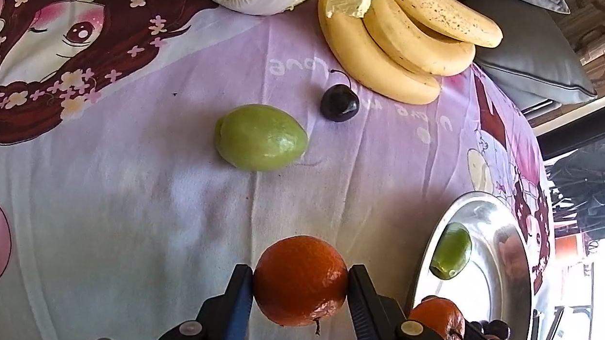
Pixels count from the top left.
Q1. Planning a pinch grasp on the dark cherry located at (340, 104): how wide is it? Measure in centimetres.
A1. Approx. 3 centimetres.

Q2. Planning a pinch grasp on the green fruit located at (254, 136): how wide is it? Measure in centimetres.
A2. Approx. 4 centimetres.

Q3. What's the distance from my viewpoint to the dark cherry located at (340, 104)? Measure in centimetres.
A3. Approx. 21 centimetres.

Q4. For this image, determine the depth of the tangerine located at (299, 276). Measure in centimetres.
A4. Approx. 11 centimetres.

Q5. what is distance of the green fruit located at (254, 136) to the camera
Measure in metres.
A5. Approx. 0.15 metres.

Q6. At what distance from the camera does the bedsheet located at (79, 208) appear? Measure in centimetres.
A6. Approx. 13 centimetres.

